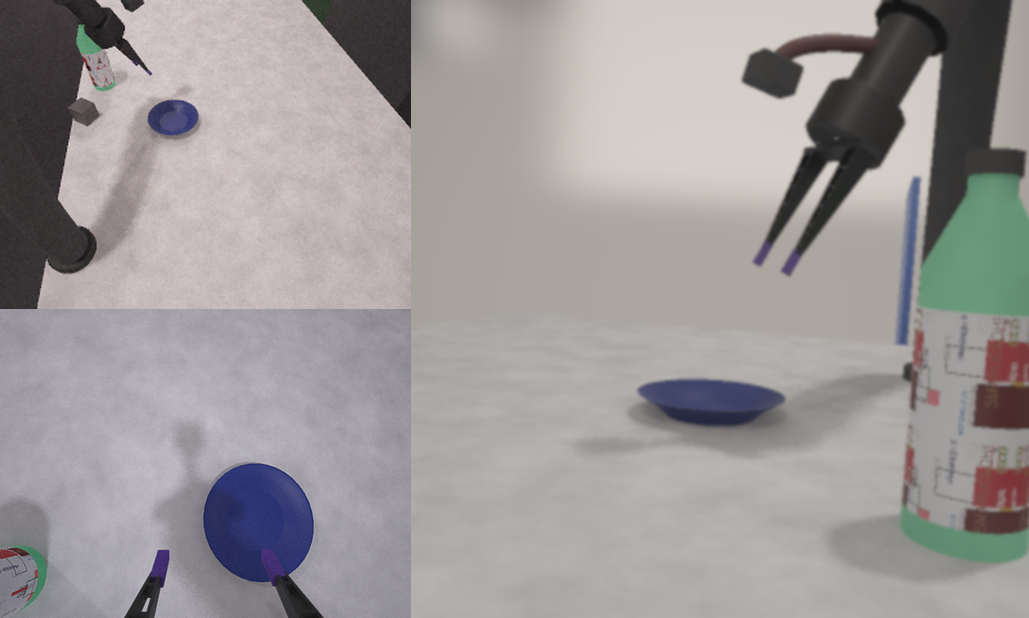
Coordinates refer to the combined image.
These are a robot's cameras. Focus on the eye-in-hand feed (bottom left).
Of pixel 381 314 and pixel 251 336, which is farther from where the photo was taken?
pixel 381 314

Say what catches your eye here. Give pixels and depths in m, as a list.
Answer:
- plate [258,520]: 0.274 m

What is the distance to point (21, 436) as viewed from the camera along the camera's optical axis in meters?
0.268

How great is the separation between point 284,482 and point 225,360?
0.691 ft

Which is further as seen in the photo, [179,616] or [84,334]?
[84,334]

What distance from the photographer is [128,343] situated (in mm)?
321

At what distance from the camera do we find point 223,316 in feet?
1.170

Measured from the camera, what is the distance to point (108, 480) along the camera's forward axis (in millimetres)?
268

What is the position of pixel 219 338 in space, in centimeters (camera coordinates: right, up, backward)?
(2.3, 20.5, -34.4)

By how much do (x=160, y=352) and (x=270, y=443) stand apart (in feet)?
0.725

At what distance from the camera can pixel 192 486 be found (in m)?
0.279

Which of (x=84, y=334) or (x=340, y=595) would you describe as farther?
(x=84, y=334)

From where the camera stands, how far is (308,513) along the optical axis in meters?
0.268

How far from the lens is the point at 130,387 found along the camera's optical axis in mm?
304

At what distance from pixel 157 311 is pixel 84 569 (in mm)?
391

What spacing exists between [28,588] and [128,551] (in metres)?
0.096

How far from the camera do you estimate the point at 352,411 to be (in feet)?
1.115

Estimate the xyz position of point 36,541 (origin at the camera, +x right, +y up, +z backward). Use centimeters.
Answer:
(-19.6, -9.0, -24.2)
